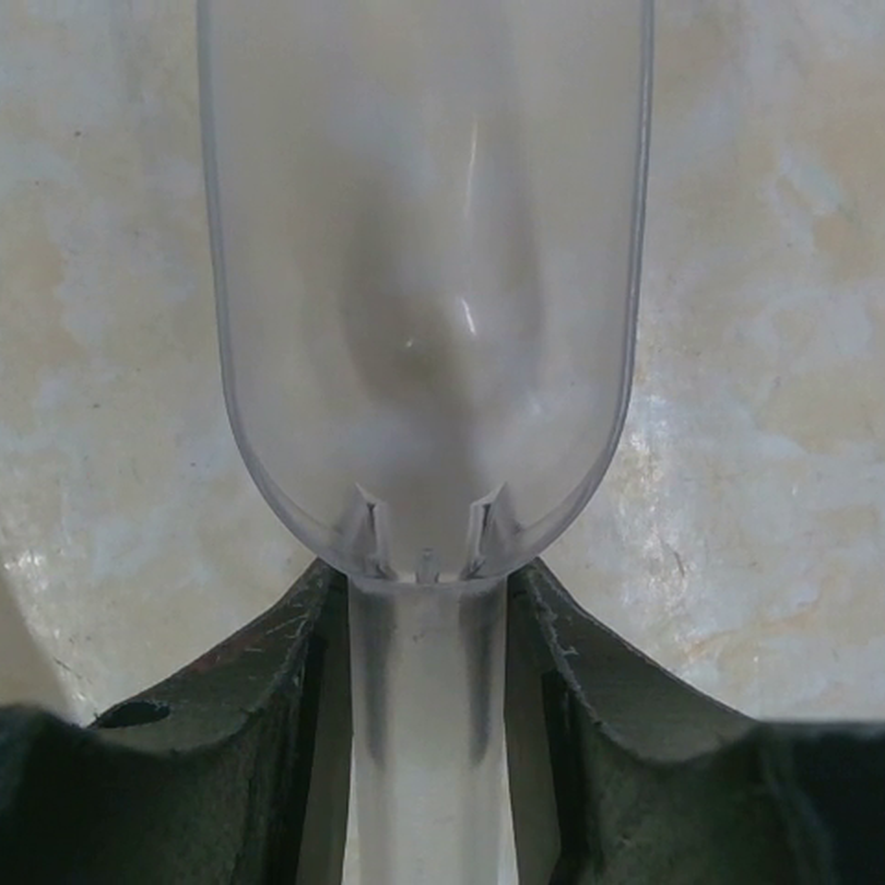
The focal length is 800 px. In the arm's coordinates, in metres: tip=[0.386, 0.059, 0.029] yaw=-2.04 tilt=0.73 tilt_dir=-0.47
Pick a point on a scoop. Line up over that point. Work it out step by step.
Scoop: at (424, 124)
Going straight down, the gripper lands at: (435, 545)
Error right in the image ≈ -0.002 m
Error up in the image ≈ 0.080 m
Image right, in the arm's axes = (cos(yaw), sin(yaw)) = (cos(-2.04), sin(-2.04)) = (-0.452, -0.892)
Image up, in the arm's axes = (-sin(yaw), cos(yaw)) = (0.892, -0.452)
Move = error right × image right + error up × image up = -0.002 × (-0.452, -0.892) + 0.080 × (0.892, -0.452) = (0.072, -0.034) m
Goal = tip + move = (0.386, 0.059) + (0.072, -0.034) = (0.458, 0.025) m
Length of the move = √(0.072² + (-0.034)²) = 0.080 m
Lined up already (within 0.02 m)? 0.080 ≥ 0.02, so no
